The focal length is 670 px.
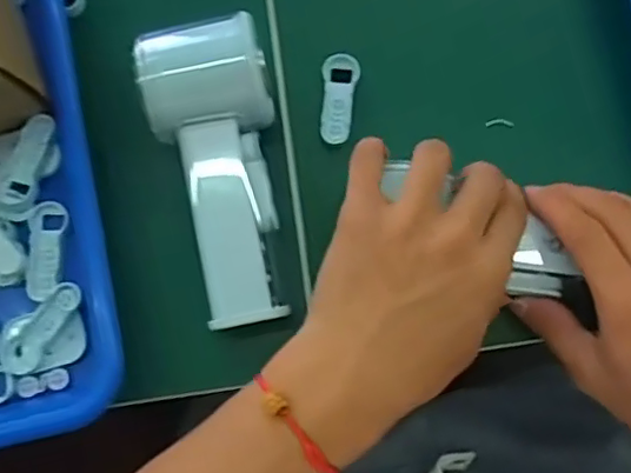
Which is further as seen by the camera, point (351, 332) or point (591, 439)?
point (591, 439)

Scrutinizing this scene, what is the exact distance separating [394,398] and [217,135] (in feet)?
0.50

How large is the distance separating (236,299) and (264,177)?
0.06 meters

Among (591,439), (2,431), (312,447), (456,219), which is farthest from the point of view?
(591,439)

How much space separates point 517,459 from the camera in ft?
1.32

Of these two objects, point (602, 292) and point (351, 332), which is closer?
point (351, 332)

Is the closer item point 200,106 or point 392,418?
point 392,418

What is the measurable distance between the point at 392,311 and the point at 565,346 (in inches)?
4.02

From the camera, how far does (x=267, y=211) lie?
0.33 meters

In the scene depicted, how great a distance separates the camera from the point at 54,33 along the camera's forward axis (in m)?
0.35

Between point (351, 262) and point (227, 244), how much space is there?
0.262 ft

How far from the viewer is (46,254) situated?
35.3cm

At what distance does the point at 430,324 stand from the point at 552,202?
0.302 ft

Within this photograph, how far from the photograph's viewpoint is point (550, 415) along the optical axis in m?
0.40

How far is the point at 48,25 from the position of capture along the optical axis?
356 mm

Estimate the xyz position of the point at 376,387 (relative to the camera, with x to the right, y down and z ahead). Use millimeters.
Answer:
(24, 59, 261)

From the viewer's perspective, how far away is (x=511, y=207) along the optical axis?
29.3cm

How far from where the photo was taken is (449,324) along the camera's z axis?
27.1 cm

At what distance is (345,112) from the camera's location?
362mm

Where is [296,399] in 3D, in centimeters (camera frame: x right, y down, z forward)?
(-0.7, 6.1, 25.4)

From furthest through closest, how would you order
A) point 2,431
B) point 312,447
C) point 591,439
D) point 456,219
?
point 591,439 → point 2,431 → point 456,219 → point 312,447

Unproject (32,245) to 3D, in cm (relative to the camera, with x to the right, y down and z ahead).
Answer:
(-14.4, 0.4, 35.0)
